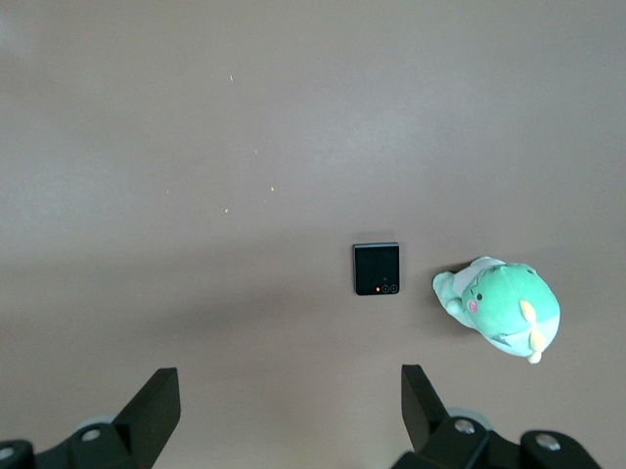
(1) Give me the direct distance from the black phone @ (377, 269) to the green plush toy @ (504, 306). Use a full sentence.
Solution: The 3D distance between the black phone @ (377, 269) and the green plush toy @ (504, 306) comes to 20 centimetres.
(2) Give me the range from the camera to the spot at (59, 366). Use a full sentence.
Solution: The photo places the spot at (59, 366) at a depth of 65 centimetres.
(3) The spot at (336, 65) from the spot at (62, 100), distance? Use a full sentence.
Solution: Measured in 3D, the distance from the spot at (336, 65) to the spot at (62, 100) is 43 centimetres.
